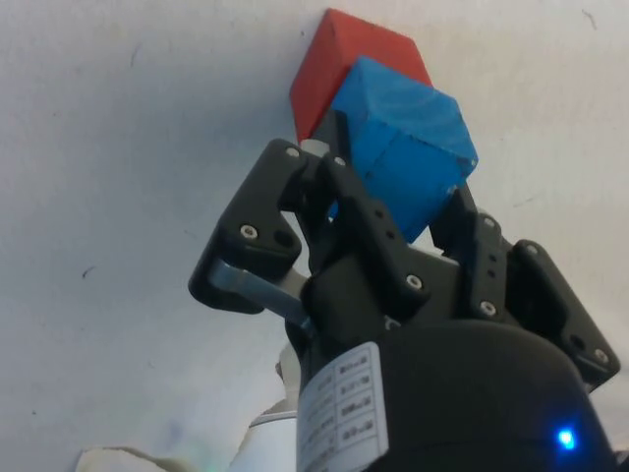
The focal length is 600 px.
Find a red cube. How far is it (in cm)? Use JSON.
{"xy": [339, 64], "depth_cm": 25.5}
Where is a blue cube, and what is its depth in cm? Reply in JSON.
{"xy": [402, 147], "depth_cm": 21.7}
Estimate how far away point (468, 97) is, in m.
0.335
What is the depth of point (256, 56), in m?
0.299
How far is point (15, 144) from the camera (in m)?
0.322
